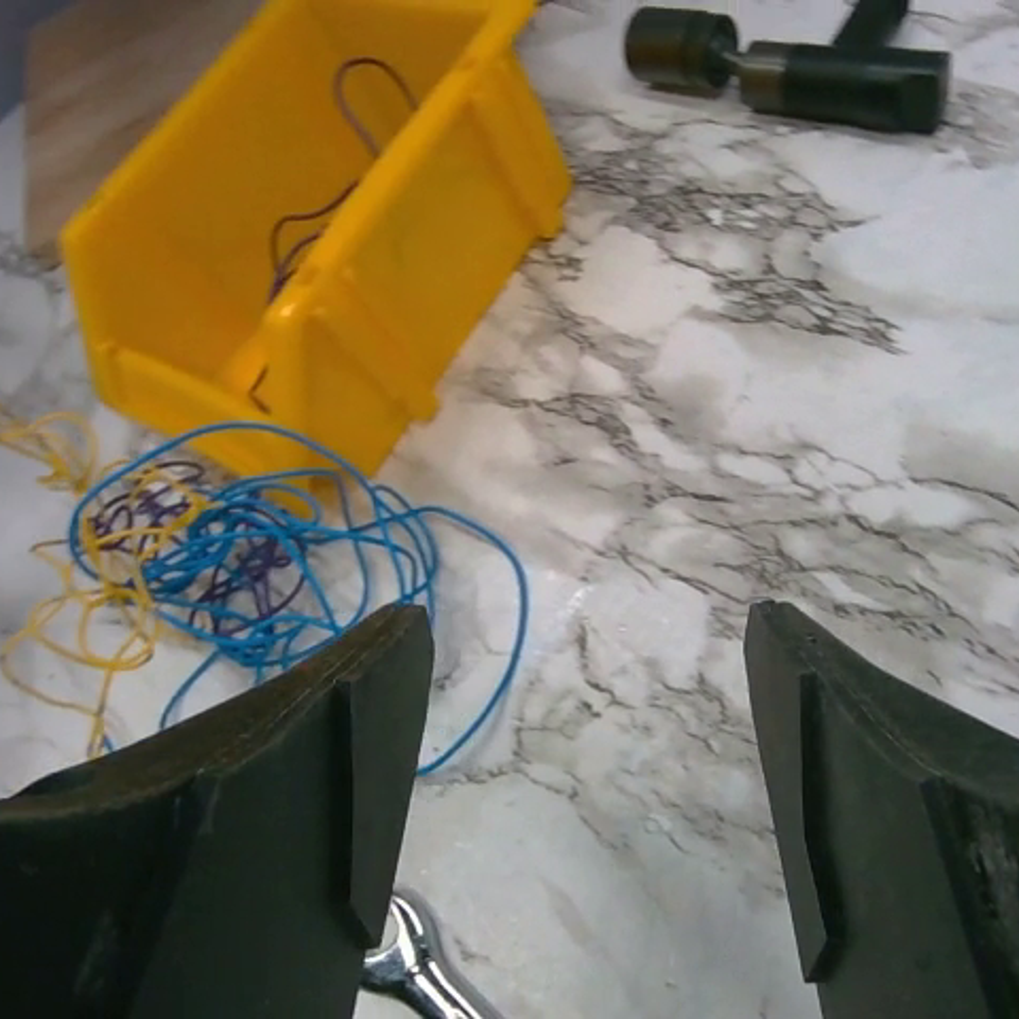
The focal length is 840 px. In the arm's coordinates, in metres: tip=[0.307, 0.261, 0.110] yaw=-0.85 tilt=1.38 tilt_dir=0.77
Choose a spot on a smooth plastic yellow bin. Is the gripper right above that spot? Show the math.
Smooth plastic yellow bin: at (338, 361)
Where the gripper would land: (687, 745)
Gap right in the image ~ -0.094 m
Gap up in the image ~ 0.112 m
Image right, in the arm's axes = (cos(yaw), sin(yaw)) = (cos(-0.85), sin(-0.85)) = (0.660, -0.751)
Image up, in the arm's axes = (-sin(yaw), cos(yaw)) = (0.751, 0.660)
Move = gap right * image right + gap up * image up = -0.094 * (0.660, -0.751) + 0.112 * (0.751, 0.660) = (0.022, 0.145) m
New position = tip + move = (0.307, 0.261) + (0.022, 0.145) = (0.329, 0.406) m
Length of the move = sqrt(0.022**2 + 0.145**2) = 0.147 m
Lined up (within 0.02 m)? 0.147 >= 0.02, so no
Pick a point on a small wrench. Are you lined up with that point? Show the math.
Small wrench: at (408, 971)
Where the gripper would land: (687, 745)
Gap right in the image ~ -0.077 m
Gap up in the image ~ -0.055 m
Image right, in the arm's axes = (cos(yaw), sin(yaw)) = (cos(-0.85), sin(-0.85)) = (0.660, -0.751)
Image up, in the arm's axes = (-sin(yaw), cos(yaw)) = (0.751, 0.660)
Move = gap right * image right + gap up * image up = -0.077 * (0.660, -0.751) + (-0.055) * (0.751, 0.660) = (-0.092, 0.022) m
New position = tip + move = (0.307, 0.261) + (-0.092, 0.022) = (0.215, 0.283) m
Length of the move = sqrt((-0.092)**2 + 0.022**2) = 0.095 m
Lined up (within 0.02 m)? 0.095 >= 0.02, so no
